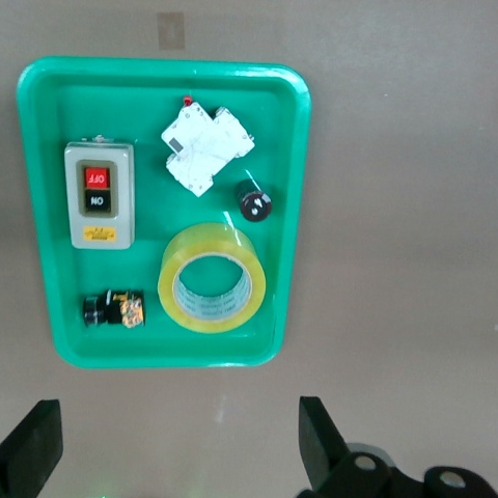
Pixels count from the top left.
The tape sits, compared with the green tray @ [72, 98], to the right in the photo.
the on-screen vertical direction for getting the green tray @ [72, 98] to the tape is down
